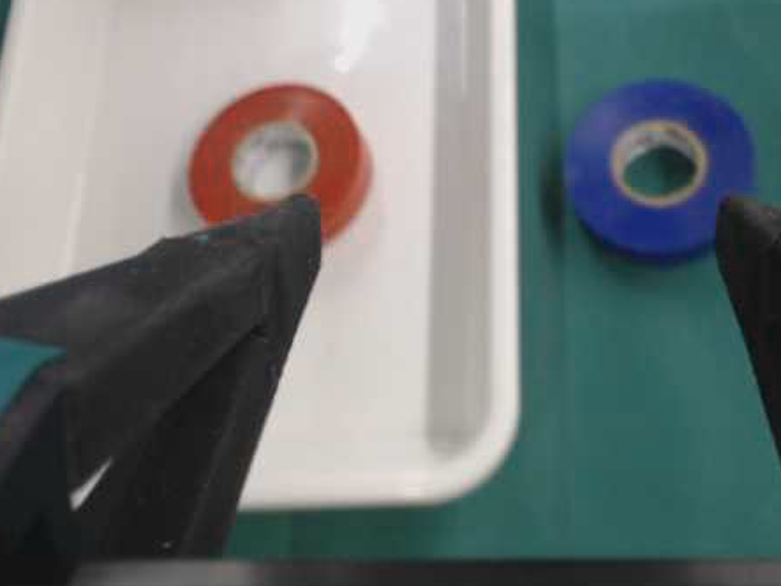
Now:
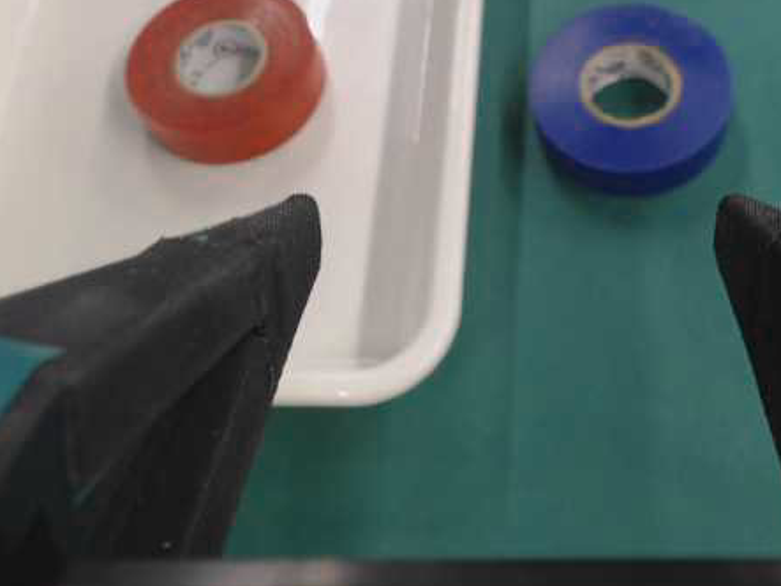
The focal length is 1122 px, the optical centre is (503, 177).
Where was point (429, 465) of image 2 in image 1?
[501, 541]
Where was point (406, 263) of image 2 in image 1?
[463, 349]
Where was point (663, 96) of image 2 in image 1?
[691, 172]
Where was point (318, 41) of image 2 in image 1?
[363, 135]
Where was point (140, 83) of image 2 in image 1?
[202, 192]
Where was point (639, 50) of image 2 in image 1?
[665, 126]
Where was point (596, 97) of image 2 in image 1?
[628, 177]
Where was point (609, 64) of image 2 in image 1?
[638, 142]
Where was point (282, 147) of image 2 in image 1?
[339, 237]
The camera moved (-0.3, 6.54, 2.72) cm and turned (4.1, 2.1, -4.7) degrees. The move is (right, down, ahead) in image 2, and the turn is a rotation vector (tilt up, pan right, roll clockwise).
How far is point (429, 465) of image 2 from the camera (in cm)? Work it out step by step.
Same point in image 1: (501, 541)
Lens distortion: small
With the camera's turn undone = (501, 541) rotated by (-4.1, -2.1, 4.7) degrees = (425, 629)
Disparity in y = 629 - 465 = 164 px
Pixels from centre = 629 - 177 = 452 px
Depth = (focal length · move down - pixels from centre · move ahead) / disparity = (1122 · 6.54 - 452 · 2.72) / 164 = (7337.88 - 1229.44) / 164 = 6108.44 / 164 = 37.2 cm
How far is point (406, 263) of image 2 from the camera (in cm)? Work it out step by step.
Same point in image 1: (463, 349)
Lens distortion: small
With the camera's turn undone = (463, 349) rotated by (-4.1, -2.1, 4.7) degrees = (403, 427)
Disparity in y = 427 - 263 = 164 px
Pixels from centre = 427 - 177 = 250 px
Depth = (focal length · move down - pixels from centre · move ahead) / disparity = (1122 · 6.54 - 250 · 2.72) / 164 = (7337.88 - 680) / 164 = 6657.88 / 164 = 40.6 cm
